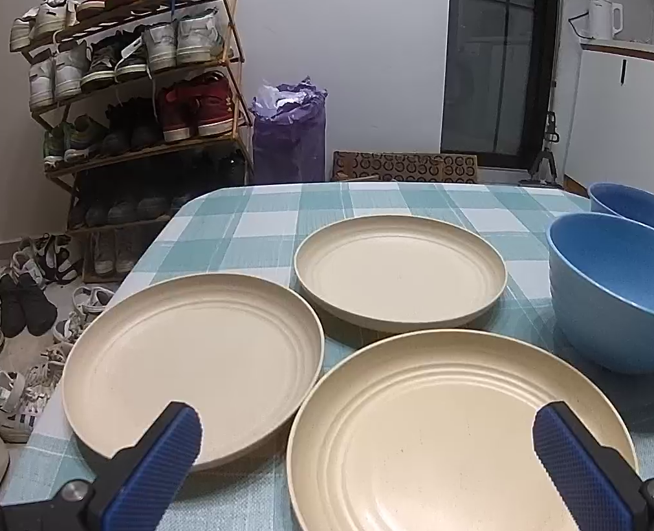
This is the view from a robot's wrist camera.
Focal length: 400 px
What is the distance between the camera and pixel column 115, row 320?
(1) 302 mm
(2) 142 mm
1
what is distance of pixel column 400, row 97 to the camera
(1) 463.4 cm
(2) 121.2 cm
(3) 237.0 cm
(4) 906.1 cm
2
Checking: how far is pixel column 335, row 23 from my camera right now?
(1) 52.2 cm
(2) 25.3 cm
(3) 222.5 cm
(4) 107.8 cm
4
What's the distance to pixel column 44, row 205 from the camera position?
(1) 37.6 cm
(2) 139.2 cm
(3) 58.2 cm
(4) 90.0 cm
2
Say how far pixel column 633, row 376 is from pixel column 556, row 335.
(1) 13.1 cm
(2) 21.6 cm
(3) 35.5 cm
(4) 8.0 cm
4
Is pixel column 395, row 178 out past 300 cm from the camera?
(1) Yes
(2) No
2
